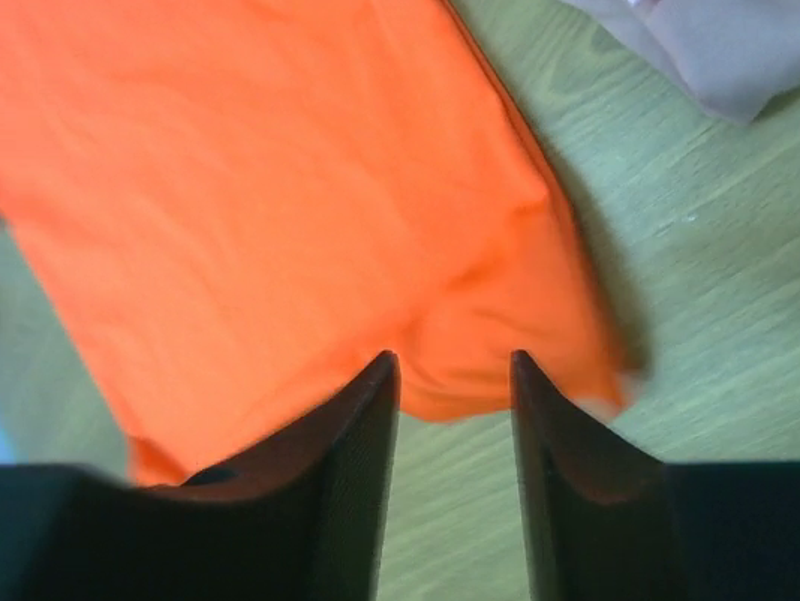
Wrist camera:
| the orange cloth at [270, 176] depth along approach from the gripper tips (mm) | 165 |
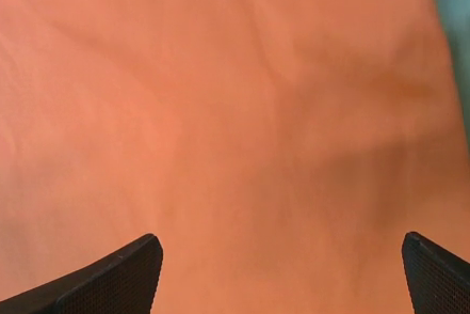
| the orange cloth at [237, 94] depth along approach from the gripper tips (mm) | 107 |
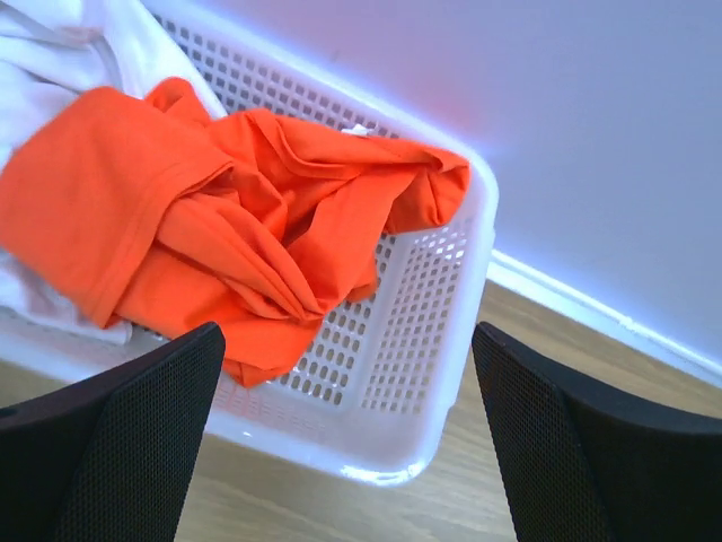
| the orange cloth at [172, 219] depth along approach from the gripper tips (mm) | 117 |
